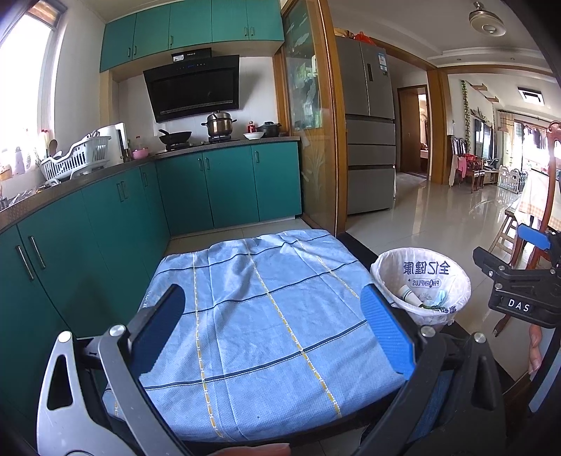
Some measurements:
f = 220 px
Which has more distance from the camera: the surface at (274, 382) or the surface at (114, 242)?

surface at (114, 242)

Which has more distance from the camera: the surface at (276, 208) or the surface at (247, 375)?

surface at (276, 208)

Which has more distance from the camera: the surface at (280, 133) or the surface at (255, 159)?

surface at (280, 133)

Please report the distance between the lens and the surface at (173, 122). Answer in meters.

1.91

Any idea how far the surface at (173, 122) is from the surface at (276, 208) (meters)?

1.43

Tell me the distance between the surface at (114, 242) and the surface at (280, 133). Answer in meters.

1.91

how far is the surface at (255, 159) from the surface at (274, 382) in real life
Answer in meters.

1.76

